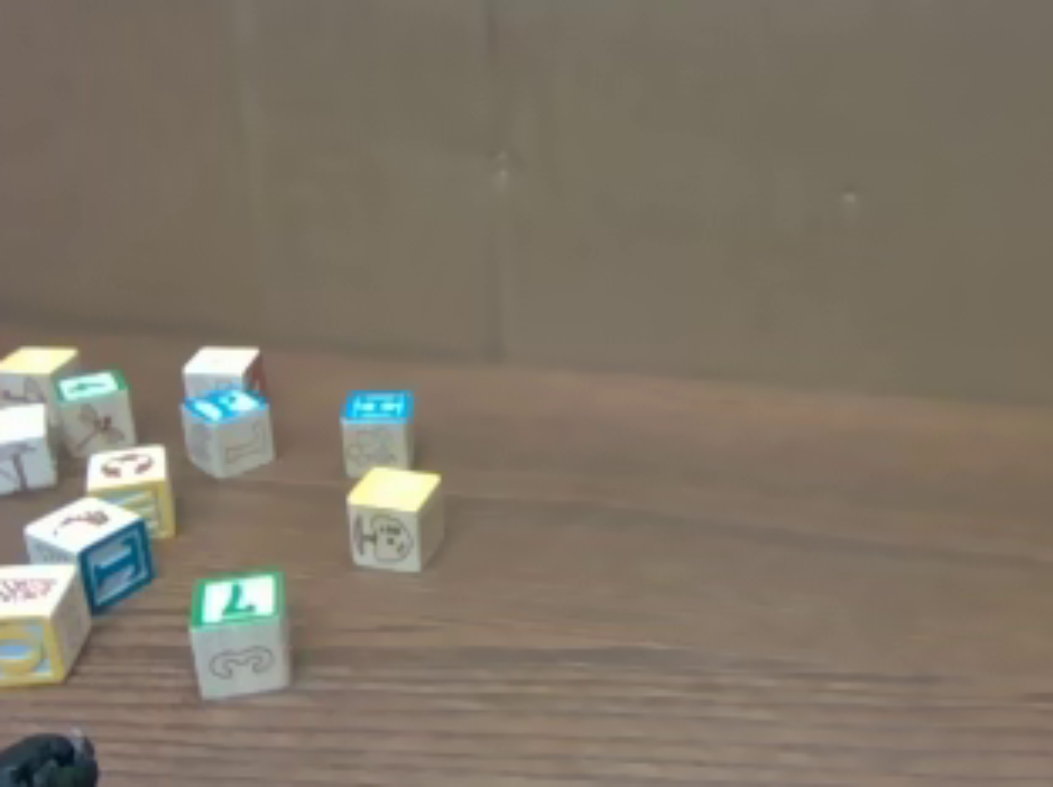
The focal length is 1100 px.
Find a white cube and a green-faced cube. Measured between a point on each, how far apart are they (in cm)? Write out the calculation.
White cube: at (5, 435), depth ≈ 47.8 cm
Green-faced cube: at (237, 617), depth ≈ 36.8 cm
Difference across the image ≈ 15.9 cm
Depth difference = 47.8 − 36.8 = 11.0 cm
Straight-line distance = √(difference across the image² + depth difference²) = √(15.9² + 11.0²) = 19.3 cm
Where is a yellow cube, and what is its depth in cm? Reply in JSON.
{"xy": [126, 472], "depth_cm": 45.3}
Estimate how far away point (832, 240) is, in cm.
59.9
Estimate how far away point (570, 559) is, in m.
0.461
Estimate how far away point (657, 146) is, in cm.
58.8
